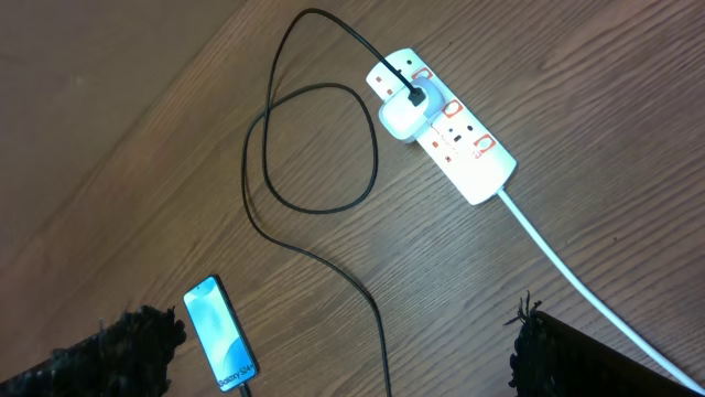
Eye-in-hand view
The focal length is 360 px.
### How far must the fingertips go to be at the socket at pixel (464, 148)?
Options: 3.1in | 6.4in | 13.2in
13.2in

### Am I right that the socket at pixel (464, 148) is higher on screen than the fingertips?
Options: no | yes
yes

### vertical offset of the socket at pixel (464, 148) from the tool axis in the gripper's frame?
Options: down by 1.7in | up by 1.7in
down by 1.7in

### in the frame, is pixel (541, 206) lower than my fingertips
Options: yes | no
no

